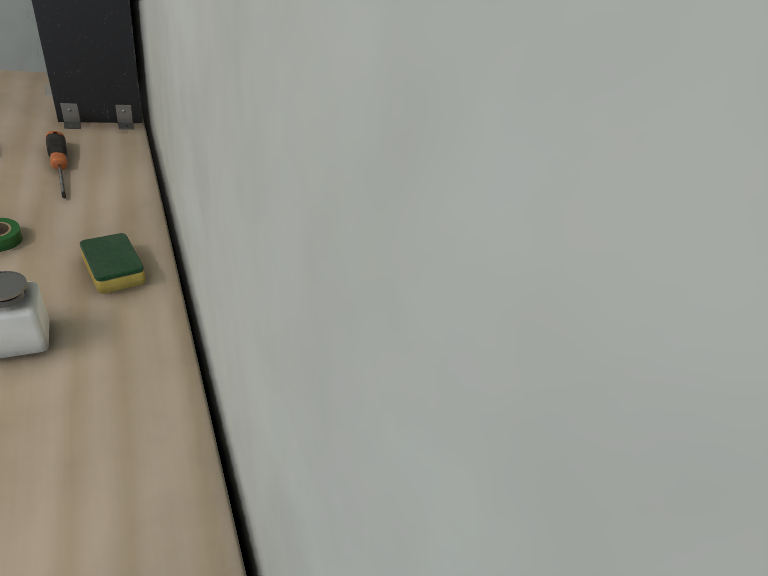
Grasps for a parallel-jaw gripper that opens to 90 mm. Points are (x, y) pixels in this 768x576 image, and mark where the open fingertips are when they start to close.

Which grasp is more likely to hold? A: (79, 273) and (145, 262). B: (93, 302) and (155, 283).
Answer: A

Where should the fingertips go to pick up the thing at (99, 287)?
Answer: [[81, 274], [143, 260]]

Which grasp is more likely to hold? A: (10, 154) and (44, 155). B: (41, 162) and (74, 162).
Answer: B

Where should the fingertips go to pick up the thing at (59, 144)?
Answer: [[42, 152], [73, 160]]

